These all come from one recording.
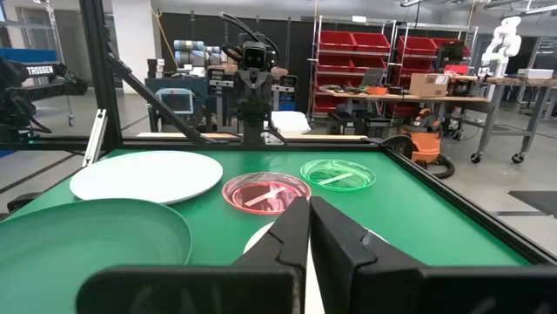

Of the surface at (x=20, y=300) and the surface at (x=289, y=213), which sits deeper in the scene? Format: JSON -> {"estimate": "surface at (x=20, y=300)"}
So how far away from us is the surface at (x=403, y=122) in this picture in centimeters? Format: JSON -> {"estimate_cm": 347.0}
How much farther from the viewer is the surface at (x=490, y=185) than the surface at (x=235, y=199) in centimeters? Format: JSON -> {"estimate_cm": 225.9}
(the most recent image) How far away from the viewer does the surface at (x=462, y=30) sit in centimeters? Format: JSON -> {"estimate_cm": 465.1}
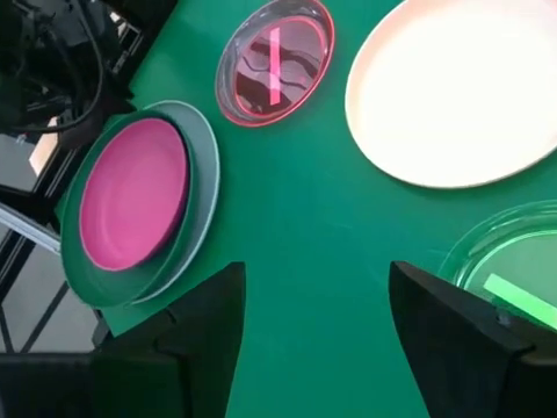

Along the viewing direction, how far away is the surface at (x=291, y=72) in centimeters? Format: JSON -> {"estimate_cm": 41.1}
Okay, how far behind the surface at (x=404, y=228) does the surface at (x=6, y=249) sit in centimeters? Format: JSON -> {"estimate_cm": 36.7}
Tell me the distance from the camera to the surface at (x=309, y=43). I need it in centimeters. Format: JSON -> {"estimate_cm": 40.7}
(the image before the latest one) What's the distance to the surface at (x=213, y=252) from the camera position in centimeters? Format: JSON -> {"estimate_cm": 35.5}
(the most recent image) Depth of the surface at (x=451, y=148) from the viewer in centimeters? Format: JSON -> {"estimate_cm": 29.4}
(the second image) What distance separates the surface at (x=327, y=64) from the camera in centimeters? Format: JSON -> {"estimate_cm": 38.4}
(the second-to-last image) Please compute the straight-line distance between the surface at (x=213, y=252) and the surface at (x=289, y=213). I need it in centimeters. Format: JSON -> {"estimate_cm": 29.8}
